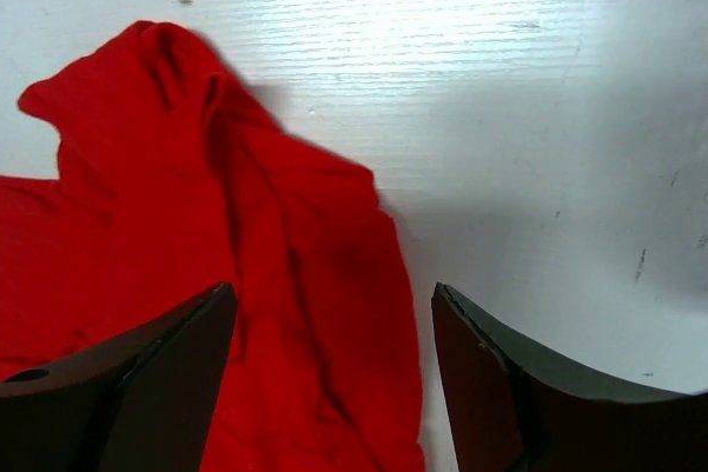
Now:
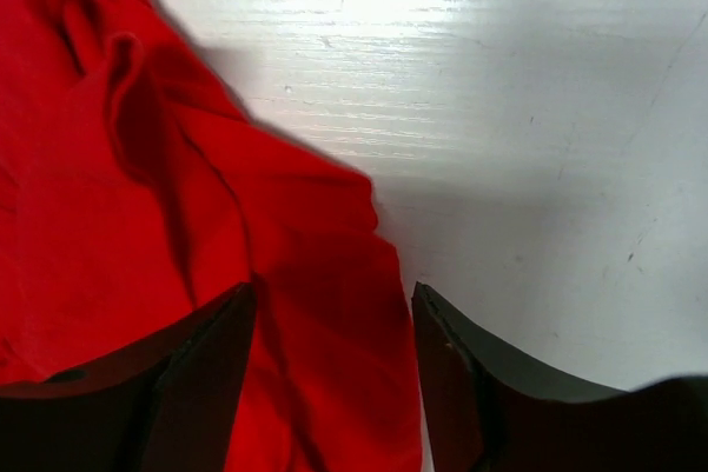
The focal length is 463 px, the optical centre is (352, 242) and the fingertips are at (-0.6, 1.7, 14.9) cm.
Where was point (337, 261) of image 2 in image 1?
[351, 231]
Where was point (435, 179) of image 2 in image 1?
[419, 172]
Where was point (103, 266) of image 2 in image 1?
[173, 247]
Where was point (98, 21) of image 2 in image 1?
[179, 71]
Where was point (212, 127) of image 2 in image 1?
[260, 138]
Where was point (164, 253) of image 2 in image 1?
[221, 233]
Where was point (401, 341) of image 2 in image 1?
[401, 294]
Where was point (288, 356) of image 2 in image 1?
[312, 313]
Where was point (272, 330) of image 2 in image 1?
[301, 293]
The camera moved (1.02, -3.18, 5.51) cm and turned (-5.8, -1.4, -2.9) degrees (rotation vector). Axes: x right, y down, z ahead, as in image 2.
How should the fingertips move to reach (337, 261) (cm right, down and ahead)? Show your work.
In image 1: (351, 231)
Lens distortion: small
Without the rotation = (351, 231) rotated by (5.8, 1.4, 2.9) degrees = (364, 184)
Disparity in y = 184 - 261 = -77 px
Pixels from centre = 184 - 242 = -58 px
Depth = (focal length * move down - pixels from centre * move ahead) / disparity = (463 * (-3.18) - (-58) * 5.51) / (-77) = (-1472.34 - (-319.58)) / (-77) = -1152.76 / (-77) = 15.0 cm
Right of the camera = (x - centre x) * depth / focal length = (337 - 352) * 15.0 / 463 = -0.5 cm
Down from the camera = (y - centre y) * depth / focal length = (261 - 242) * 15.0 / 463 = 0.6 cm
Offset = (right, down, depth) - fingertips = (-0.5, 0.6, 15.0) - (-0.6, 1.7, 14.9) = (0.1, -1.1, 0.1) cm
Would closing now pinch that exact spot? maybe
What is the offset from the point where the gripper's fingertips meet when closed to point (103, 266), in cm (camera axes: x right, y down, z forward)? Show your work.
In image 1: (173, 247)
Lens distortion: small
Without the rotation = (173, 247) rotated by (5.8, 1.4, 2.9) degrees = (186, 191)
Disparity in x = 186 - 103 = 83 px
Pixels from centre = 186 - 352 = -166 px
Depth = (focal length * move right - pixels from centre * move ahead) / disparity = (463 * 1.02 - (-166) * 5.51) / 83 = (472.26 - (-914.66)) / 83 = 1386.92 / 83 = 16.7 cm
Right of the camera = (x - centre x) * depth / focal length = (103 - 352) * 16.7 / 463 = -9.0 cm
Down from the camera = (y - centre y) * depth / focal length = (266 - 242) * 16.7 / 463 = 0.9 cm
Offset = (right, down, depth) - fingertips = (-9.0, 0.9, 16.7) - (-0.6, 1.7, 14.9) = (-8.4, -0.8, 1.8) cm
Would closing now pinch that exact spot? no
